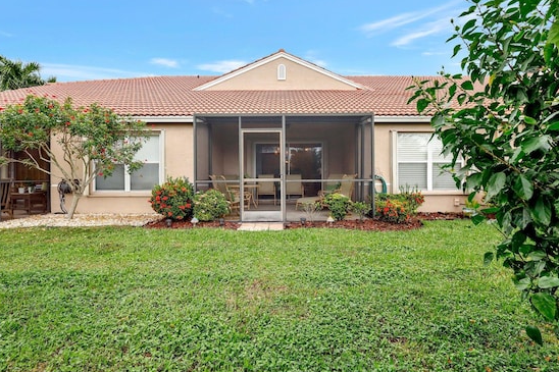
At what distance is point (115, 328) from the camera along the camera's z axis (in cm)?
319

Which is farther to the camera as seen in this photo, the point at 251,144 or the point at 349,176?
the point at 251,144

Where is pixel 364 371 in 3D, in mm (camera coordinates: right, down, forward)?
(709, 1536, 2511)

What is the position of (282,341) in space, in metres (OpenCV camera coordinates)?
(0.03, 1.50, 2.92)

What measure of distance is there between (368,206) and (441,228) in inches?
76.4

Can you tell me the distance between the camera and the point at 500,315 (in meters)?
3.38

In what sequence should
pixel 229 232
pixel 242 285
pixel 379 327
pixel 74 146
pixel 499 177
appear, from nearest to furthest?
pixel 499 177, pixel 379 327, pixel 242 285, pixel 229 232, pixel 74 146

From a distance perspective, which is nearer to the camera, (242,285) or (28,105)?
(242,285)

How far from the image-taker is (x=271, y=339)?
2.95 meters

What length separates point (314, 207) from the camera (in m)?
9.33

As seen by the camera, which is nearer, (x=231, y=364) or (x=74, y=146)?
(x=231, y=364)

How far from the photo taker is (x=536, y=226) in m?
1.26

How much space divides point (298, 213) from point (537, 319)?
281 inches

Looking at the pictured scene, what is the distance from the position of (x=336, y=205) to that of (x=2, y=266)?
23.9ft

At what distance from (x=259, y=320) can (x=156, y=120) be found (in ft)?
27.7

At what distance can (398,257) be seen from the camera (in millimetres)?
5439

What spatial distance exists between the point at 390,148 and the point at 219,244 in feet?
21.9

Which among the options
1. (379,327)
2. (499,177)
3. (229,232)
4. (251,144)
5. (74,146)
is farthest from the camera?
(251,144)

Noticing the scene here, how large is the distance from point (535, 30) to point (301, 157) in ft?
40.5

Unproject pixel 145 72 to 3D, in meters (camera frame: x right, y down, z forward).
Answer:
(-9.51, -8.07, 20.75)

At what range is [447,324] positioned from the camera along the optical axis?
321 centimetres

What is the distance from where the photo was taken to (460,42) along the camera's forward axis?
1616 millimetres

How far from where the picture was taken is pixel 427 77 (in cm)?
1707
